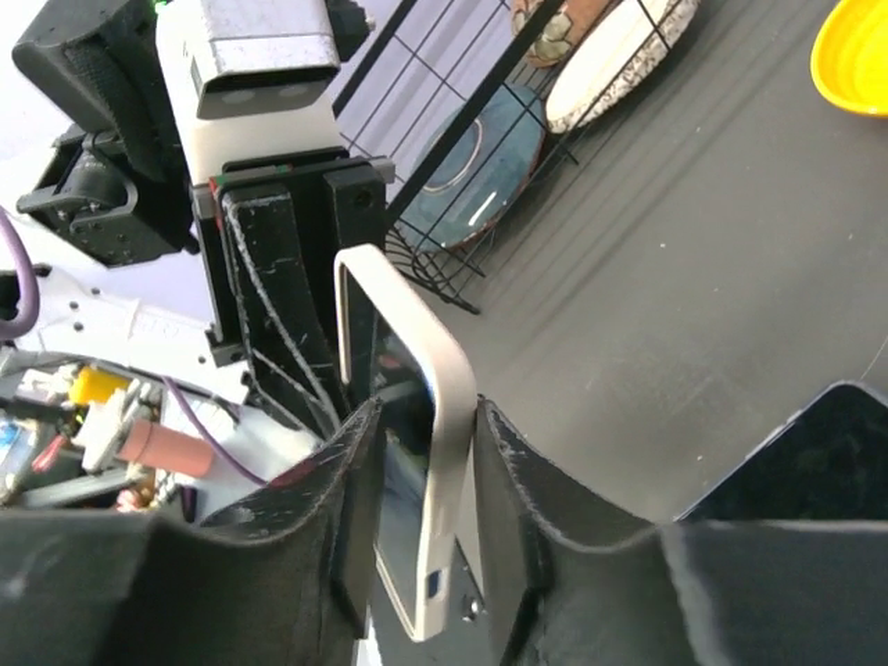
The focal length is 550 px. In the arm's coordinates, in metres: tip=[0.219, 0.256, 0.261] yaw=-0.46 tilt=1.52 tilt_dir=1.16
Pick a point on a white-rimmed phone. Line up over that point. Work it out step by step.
White-rimmed phone: at (398, 353)
Spot straight below the gripper: (430, 411)
Offset right in the image ≈ 0.003 m
Offset up in the image ≈ 0.010 m
Image right, in the arm's axes = (cos(yaw), sin(yaw)) = (cos(-0.46), sin(-0.46)) = (0.896, -0.444)
Image up, in the arm's axes = (-sin(yaw), cos(yaw)) = (0.444, 0.896)
Move = offset right × image right + offset up × image up = 0.003 × (0.896, -0.444) + 0.010 × (0.444, 0.896) = (0.007, 0.008) m
New position = tip + move = (0.219, 0.256) + (0.007, 0.008) = (0.226, 0.264) m
Length of the move = √(0.007² + 0.008²) = 0.011 m
Lined up before the move (within 0.02 m)? 0.011 < 0.02, so yes
